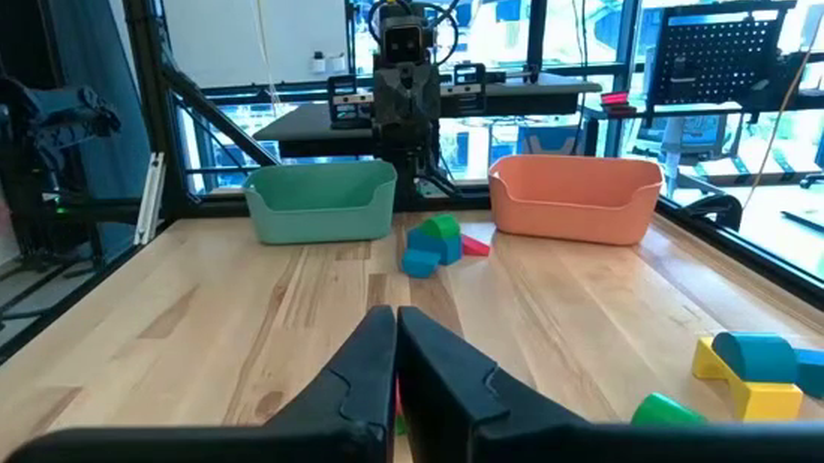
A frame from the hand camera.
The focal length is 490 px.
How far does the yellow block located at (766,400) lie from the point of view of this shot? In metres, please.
0.300
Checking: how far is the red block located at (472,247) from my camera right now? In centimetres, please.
58.8
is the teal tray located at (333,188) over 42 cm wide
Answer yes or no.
No
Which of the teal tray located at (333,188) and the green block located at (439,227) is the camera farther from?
teal tray
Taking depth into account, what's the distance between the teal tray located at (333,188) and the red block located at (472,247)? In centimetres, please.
24.2
